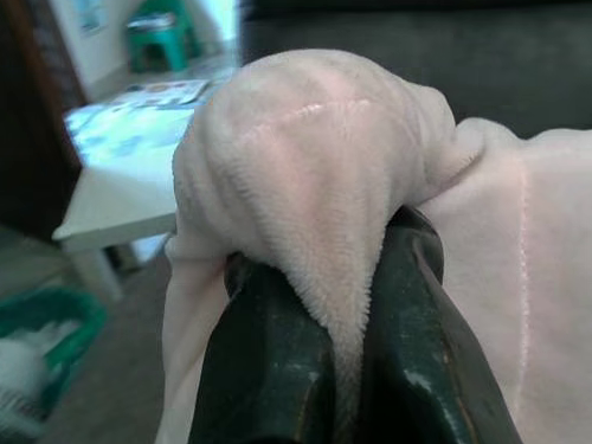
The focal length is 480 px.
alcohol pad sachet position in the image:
not in this picture
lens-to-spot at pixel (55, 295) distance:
94.2 centimeters
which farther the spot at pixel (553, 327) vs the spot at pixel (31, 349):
the spot at pixel (31, 349)
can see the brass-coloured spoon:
no
